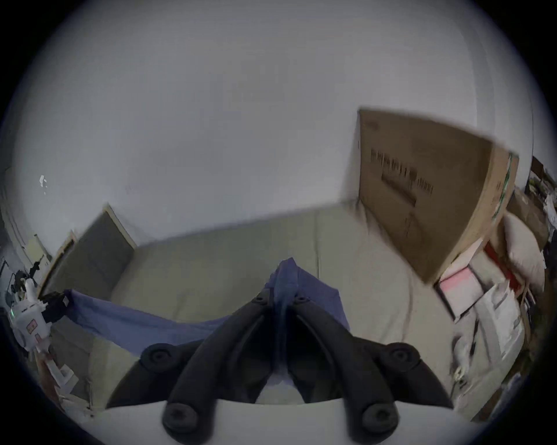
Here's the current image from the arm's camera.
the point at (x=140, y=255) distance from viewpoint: 30.6 inches
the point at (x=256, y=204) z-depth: 32.3 inches
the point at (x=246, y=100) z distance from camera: 20.8 inches
